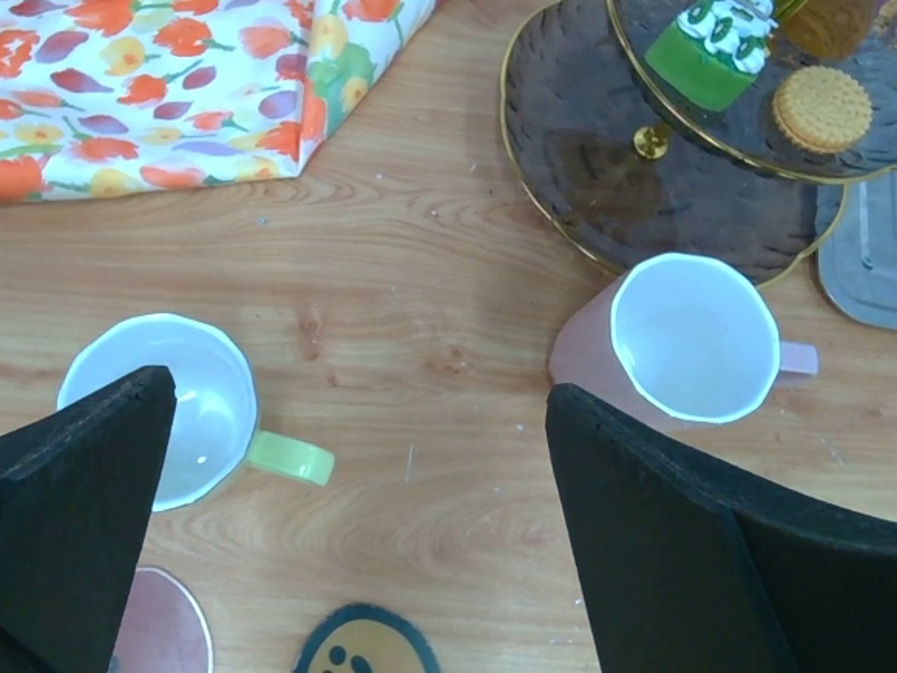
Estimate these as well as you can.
A box must be placed so both the yellow-green mug and the green cake are to its right in the image. Which one should it sit just beside, the yellow-green mug or the green cake?
the yellow-green mug

If I want a cropped picture showing the yellow-green mug without the green cake, should I cut from the left or right side?
right

